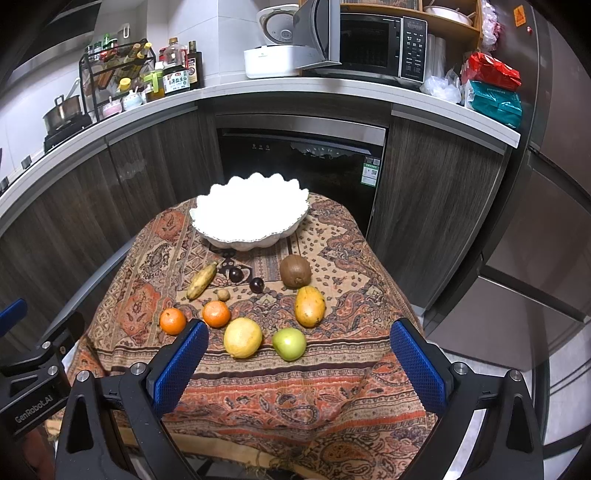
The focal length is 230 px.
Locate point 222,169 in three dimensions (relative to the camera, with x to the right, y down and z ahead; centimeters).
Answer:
(-31.0, -34.3, 84.4)

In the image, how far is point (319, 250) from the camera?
49.1cm

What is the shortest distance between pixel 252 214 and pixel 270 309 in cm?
28.9

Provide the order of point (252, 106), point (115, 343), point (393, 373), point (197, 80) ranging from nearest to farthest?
point (393, 373)
point (115, 343)
point (252, 106)
point (197, 80)

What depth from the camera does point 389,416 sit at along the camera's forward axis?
0.21 m

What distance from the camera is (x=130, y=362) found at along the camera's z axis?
28.6 centimetres

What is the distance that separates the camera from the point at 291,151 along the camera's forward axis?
660 mm

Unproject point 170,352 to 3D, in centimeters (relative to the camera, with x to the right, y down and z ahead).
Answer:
(-5.3, 4.1, 7.8)

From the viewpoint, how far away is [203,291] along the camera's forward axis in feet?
1.35

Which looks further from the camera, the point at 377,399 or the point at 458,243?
the point at 458,243

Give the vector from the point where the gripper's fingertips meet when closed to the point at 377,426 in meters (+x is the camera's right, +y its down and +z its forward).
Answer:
(0.093, 0.168, 0.071)

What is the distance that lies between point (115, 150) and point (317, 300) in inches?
26.36

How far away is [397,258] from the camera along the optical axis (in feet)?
2.42

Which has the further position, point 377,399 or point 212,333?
point 212,333

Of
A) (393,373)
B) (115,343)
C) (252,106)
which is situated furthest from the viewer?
(252,106)

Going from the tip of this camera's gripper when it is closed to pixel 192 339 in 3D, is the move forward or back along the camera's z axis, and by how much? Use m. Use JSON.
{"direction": "back", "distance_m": 0.038}

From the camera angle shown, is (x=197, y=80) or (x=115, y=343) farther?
(x=197, y=80)

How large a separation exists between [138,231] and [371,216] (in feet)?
2.53

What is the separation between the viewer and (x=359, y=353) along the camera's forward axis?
321 mm

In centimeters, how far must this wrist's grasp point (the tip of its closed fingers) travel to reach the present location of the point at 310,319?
22.3

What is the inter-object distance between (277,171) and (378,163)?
0.34 m

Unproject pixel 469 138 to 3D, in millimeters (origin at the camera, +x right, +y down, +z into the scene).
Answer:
(415, -280, 381)

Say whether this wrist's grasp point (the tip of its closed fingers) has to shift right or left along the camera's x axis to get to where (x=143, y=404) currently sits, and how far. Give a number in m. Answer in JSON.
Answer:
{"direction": "left", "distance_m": 0.050}

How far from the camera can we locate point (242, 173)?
0.81 metres

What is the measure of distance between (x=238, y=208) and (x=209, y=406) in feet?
1.59

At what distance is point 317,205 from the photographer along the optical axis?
61.6cm

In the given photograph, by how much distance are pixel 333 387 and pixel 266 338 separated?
0.13 metres
